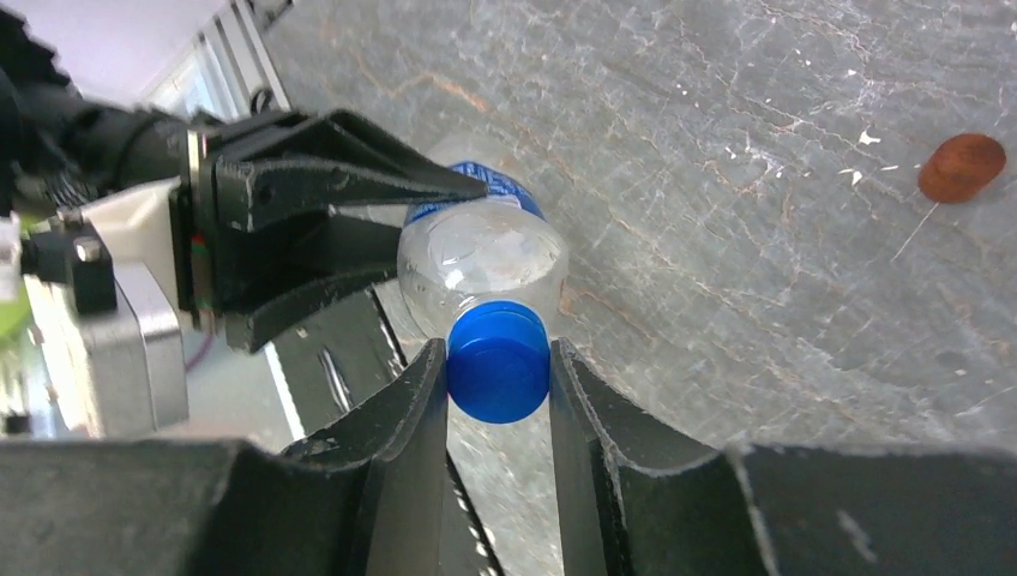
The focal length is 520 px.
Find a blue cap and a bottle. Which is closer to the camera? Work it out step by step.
Blue cap: pixel (499, 351), depth ≈ 13.4 cm
Bottle: pixel (481, 246), depth ≈ 22.0 cm
Depths: 13.4 < 22.0
Answer: blue cap
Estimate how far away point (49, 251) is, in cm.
12.5
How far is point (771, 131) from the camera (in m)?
0.337
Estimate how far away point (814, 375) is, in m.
0.302
